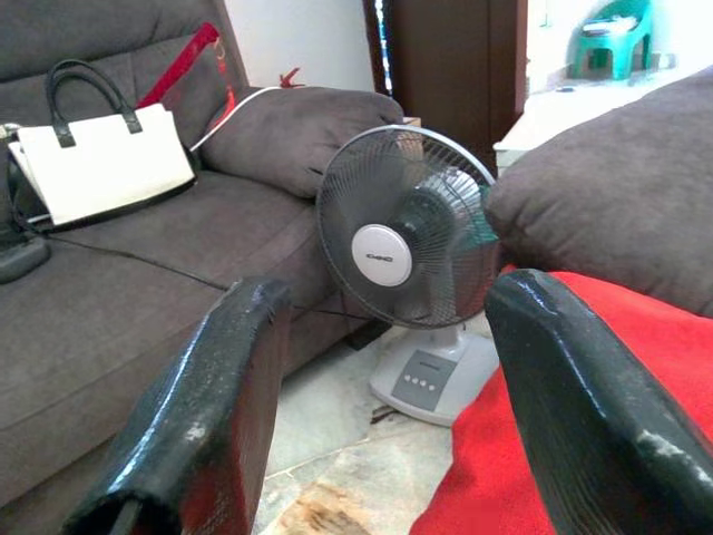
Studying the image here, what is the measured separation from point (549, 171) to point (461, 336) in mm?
568

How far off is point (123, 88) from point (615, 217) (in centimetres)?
105.9

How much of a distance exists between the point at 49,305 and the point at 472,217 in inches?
25.18

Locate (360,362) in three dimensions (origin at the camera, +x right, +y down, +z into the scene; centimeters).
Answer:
(0.3, 23.8, 107.6)

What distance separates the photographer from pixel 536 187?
44.7 centimetres

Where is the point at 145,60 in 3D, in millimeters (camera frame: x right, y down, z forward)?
(-511, -484, 1072)

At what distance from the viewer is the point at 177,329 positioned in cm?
70.7

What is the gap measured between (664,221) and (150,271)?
0.69 meters

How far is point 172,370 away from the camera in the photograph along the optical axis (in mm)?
65

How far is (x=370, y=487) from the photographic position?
0.81 meters

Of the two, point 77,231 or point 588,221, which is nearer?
point 588,221

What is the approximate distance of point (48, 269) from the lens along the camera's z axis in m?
0.72

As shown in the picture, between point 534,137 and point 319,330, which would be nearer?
point 319,330

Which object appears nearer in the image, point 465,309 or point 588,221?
point 588,221

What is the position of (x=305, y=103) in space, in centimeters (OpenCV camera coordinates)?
(-10.7, -32.0, 89.9)

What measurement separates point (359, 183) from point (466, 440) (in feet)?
1.31

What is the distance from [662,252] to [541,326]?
1.223ft

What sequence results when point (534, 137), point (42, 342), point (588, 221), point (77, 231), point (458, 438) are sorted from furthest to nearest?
1. point (534, 137)
2. point (77, 231)
3. point (42, 342)
4. point (458, 438)
5. point (588, 221)

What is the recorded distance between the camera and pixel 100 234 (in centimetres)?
78.9

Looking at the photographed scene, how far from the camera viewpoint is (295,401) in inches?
39.43

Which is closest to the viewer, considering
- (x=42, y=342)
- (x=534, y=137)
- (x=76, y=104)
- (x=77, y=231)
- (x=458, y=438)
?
(x=458, y=438)

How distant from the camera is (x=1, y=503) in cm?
63.0

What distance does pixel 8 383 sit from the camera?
1.970 ft
